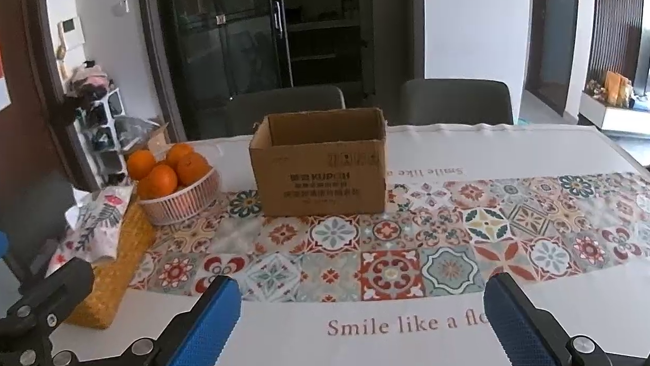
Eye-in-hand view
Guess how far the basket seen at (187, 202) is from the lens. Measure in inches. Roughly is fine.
approx. 23 inches
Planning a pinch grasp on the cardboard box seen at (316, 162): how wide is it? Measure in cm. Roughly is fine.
approx. 23 centimetres
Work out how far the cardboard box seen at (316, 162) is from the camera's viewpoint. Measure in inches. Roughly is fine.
approx. 21 inches
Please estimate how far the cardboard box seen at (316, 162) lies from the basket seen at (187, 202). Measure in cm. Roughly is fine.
approx. 29 centimetres
